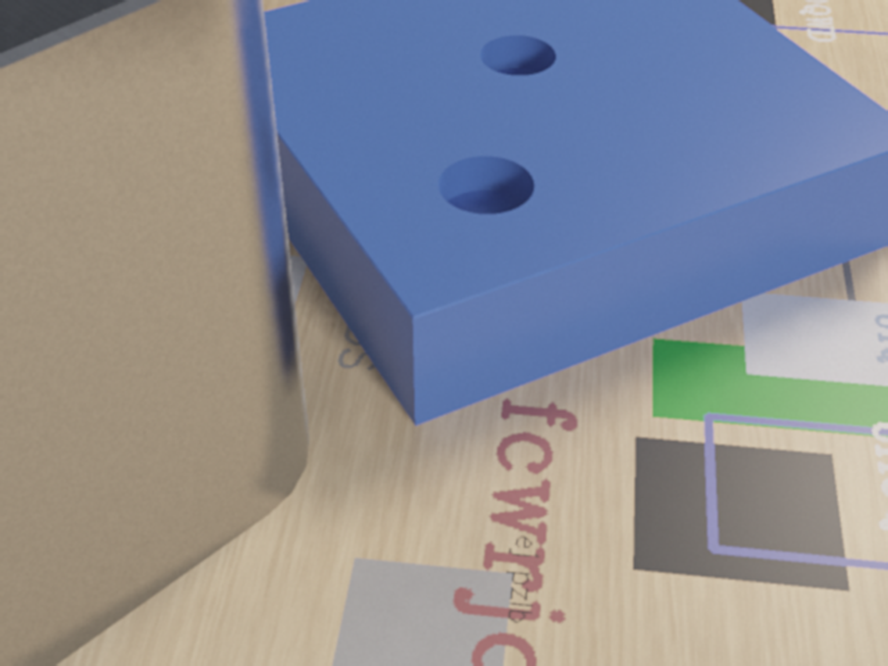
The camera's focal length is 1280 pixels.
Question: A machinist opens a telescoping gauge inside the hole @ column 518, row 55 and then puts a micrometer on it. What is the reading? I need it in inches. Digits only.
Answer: 1

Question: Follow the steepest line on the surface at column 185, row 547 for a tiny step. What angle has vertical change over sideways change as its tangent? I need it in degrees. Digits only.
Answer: 90

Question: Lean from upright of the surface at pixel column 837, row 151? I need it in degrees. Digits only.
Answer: 90

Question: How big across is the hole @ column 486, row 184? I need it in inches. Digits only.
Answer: 1

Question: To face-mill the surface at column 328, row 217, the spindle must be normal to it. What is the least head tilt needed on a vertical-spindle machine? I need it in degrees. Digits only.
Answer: 89

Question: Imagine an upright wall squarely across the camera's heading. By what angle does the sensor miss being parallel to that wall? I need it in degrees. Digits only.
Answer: 44

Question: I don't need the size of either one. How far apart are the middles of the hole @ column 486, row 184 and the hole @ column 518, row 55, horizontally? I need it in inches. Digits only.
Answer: 3

